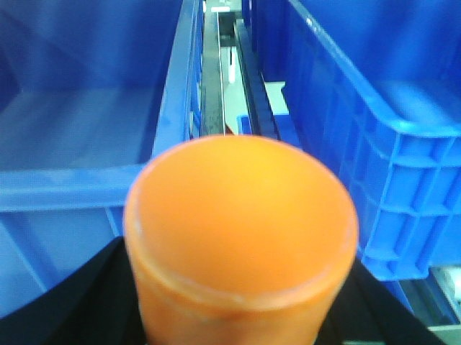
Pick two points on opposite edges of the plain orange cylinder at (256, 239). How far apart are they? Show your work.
Actual size ≈ 4.7 cm
Opposite edges: (124, 239), (357, 239)
Size in the image = 357 - 124 = 233 px
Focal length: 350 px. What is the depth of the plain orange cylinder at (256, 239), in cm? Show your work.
Distance = focal length · actual size / size in the image = 350 · 4.7 / 233 = 7.1 cm
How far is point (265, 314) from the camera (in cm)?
6.2
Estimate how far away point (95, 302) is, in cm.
7.9
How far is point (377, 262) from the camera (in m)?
0.32
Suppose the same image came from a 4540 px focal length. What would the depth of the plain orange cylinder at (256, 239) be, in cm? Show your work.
Distance = focal length · actual size / size in the image = 4540 · 4.7 / 233 = 91.6 cm
